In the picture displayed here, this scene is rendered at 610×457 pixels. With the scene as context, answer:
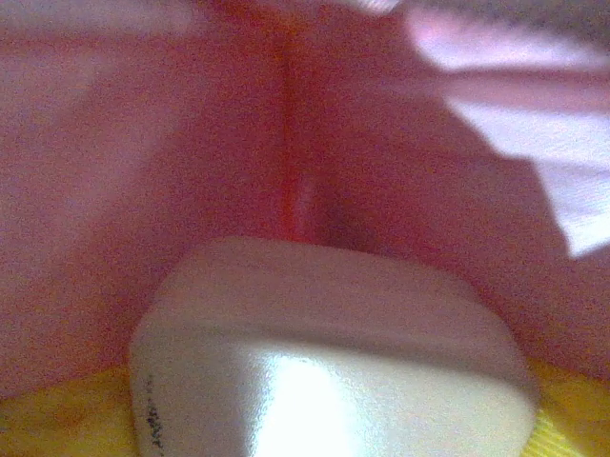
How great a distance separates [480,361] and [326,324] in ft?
0.09

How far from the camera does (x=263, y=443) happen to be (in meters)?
0.07

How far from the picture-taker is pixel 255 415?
65 millimetres

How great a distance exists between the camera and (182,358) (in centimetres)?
6.2

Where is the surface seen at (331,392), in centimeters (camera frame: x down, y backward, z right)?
(2.7, -6.3, 0.4)

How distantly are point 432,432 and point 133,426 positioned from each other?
0.176 feet

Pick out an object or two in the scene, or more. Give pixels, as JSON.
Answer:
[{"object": "pencil case", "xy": [219, 171]}]

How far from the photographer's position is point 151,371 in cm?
6.4

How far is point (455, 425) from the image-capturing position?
6.4cm

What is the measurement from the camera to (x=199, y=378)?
6.2cm

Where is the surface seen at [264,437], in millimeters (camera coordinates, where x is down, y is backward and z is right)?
(36, -66, -7)

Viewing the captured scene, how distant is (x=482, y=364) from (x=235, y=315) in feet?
0.14

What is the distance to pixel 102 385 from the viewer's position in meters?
0.07

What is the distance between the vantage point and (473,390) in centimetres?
6.2
